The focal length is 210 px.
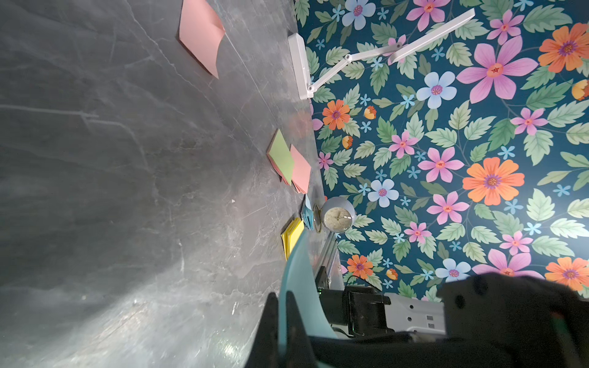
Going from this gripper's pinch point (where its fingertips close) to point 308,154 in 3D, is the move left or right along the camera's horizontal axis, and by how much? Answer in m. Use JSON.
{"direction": "right", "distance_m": 0.062}

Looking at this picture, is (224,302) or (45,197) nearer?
(45,197)

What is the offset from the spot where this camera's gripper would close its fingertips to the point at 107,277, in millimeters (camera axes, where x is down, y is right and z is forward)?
(4, -112, 34)

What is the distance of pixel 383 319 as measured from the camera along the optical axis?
0.356 metres

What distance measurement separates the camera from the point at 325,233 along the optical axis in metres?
0.629

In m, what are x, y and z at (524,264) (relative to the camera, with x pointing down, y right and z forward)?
(0.202, 0.658, 0.563)

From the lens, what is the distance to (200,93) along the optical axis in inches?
8.65

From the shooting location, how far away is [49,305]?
4.16 inches

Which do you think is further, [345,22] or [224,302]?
[345,22]

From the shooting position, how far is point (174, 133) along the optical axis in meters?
0.186

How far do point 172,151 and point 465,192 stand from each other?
0.731 m

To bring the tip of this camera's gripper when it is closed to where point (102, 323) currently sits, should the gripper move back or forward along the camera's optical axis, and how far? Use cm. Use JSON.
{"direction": "forward", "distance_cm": 2.9}

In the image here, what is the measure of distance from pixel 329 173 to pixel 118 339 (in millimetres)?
658

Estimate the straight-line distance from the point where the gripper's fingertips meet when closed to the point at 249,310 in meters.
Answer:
0.189

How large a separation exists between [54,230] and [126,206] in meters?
0.037

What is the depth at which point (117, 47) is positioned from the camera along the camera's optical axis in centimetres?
15.1

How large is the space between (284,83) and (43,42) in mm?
389

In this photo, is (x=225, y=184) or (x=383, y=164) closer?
(x=225, y=184)

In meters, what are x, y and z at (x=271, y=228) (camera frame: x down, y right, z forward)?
(0.065, -0.022, 0.327)

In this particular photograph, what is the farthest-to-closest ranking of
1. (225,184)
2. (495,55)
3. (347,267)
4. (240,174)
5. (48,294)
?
(347,267), (495,55), (240,174), (225,184), (48,294)

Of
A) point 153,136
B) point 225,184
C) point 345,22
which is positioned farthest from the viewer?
point 345,22

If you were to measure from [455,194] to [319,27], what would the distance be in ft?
2.025

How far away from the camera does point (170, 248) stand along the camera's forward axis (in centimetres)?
17.0

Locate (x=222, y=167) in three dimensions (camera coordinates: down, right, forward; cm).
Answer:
(-1.9, -7.2, 23.8)

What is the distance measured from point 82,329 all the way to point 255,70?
0.345m

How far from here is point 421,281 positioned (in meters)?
0.678

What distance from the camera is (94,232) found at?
12.6 centimetres
